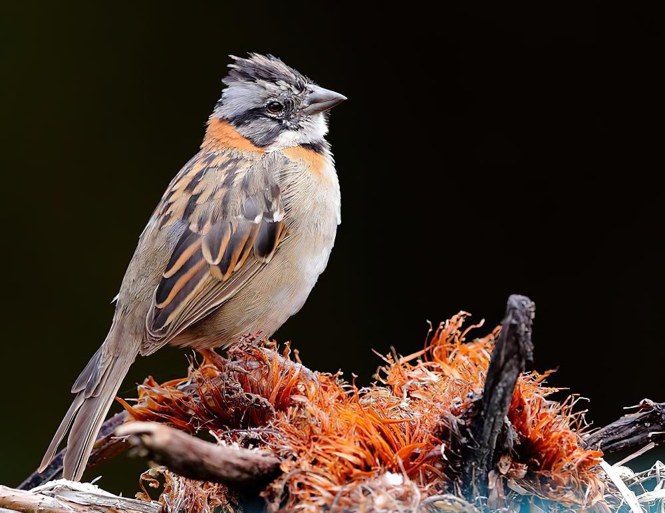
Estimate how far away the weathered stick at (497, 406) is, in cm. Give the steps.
Opposite edges: (528, 298), (469, 498)
Real size ≈ 4.9 cm
Size in the image = sqrt((528 - 469)^2 + (498 - 298)^2) = 209 px
Focal length ≈ 13200 px
Depth = focal length * real size / size in the image = 13200 * 4.9 / 209 = 309.5 cm
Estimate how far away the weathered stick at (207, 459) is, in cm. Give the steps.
Opposite edges: (114, 431), (274, 476)
Real size ≈ 3.5 cm
Size in the image = sqrt((274 - 114)^2 + (476 - 431)^2) = 166 px
Depth = focal length * real size / size in the image = 13200 * 3.5 / 166 = 278.3 cm
